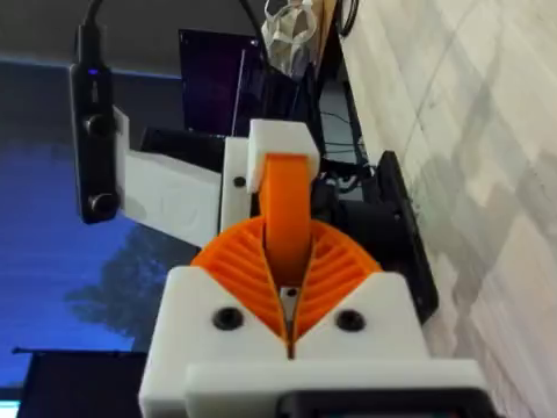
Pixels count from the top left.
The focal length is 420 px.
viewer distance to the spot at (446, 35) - 16 inches.
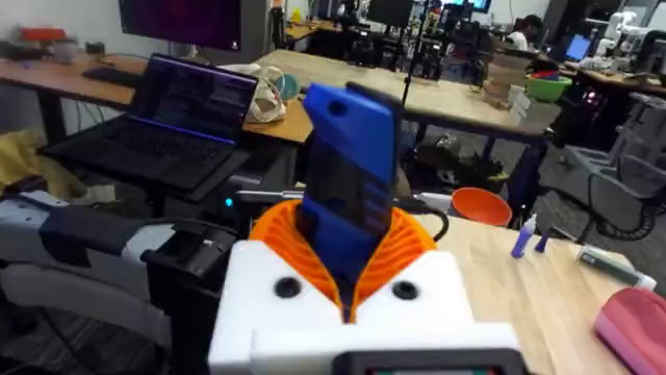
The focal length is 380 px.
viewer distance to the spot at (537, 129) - 78 inches.
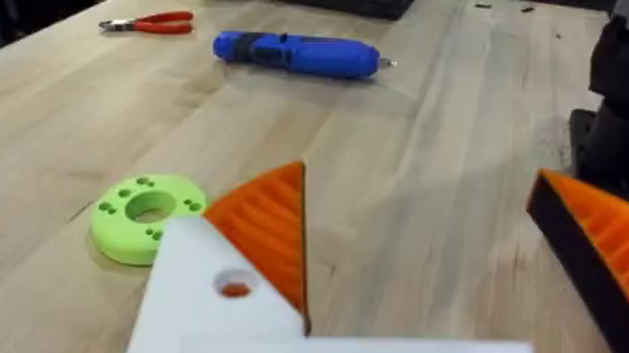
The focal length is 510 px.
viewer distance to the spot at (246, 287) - 5 inches.
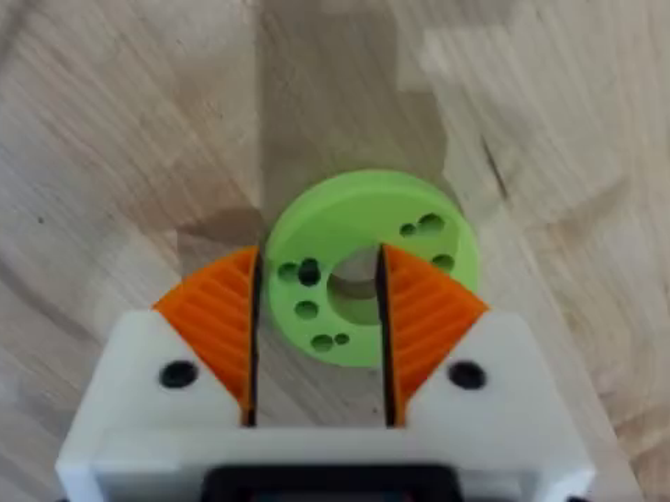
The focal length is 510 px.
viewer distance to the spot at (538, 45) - 7 inches.
